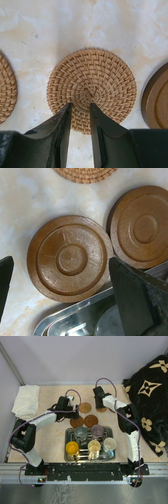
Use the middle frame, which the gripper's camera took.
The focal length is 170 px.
L/R of the wooden coaster seen at (70, 258) w.r.t. gripper:
Right
the wooden coaster seen at (70, 258) depth from viewpoint:
20.5 centimetres
